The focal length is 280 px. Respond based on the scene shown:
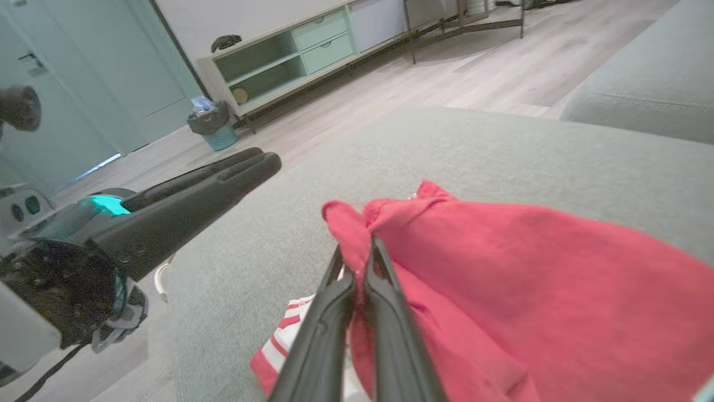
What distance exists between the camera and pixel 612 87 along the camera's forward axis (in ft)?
1.31

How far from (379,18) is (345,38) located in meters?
0.31

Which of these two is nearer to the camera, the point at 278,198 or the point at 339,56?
the point at 278,198

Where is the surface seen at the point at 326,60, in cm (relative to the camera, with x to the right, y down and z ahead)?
(-22.7, -117.5, 197.0)

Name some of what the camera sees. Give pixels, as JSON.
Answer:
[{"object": "garment", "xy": [502, 268]}]

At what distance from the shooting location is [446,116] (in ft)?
1.34

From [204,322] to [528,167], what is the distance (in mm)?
332

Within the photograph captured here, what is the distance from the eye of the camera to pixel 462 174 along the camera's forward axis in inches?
10.72

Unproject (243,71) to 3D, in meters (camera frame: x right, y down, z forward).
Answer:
(-0.765, -1.019, 1.826)

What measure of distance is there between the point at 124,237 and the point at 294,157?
1349mm

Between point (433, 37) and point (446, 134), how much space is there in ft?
8.80

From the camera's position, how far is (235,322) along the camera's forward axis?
0.24 meters

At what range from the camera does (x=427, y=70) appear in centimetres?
180.9

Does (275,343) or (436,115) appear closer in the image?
(275,343)

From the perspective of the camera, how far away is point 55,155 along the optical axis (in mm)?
2327

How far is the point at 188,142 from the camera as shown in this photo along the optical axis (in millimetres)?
2301

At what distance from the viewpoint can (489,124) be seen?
351 millimetres

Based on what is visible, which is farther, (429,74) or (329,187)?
(429,74)
